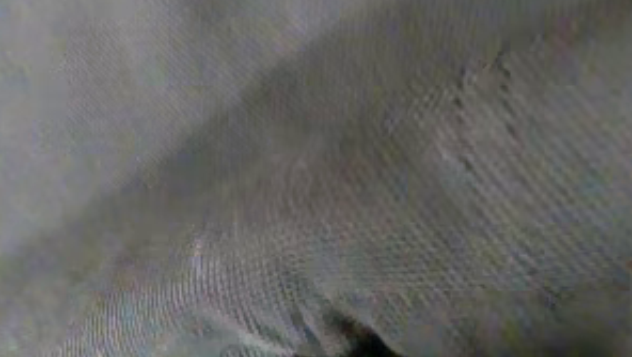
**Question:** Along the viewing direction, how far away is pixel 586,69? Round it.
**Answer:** Pixel 586,69 is at a depth of 3 inches.

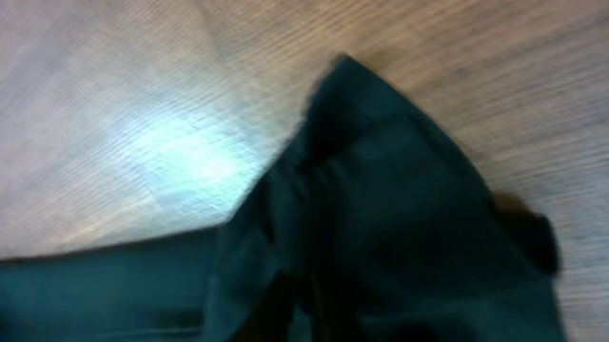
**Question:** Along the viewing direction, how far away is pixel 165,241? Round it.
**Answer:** Pixel 165,241 is at a depth of 7 inches.

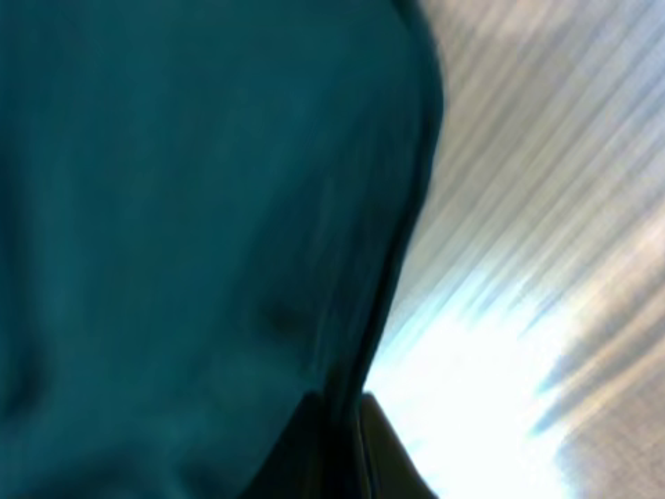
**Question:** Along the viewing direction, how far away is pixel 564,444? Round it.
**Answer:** Pixel 564,444 is at a depth of 8 inches.

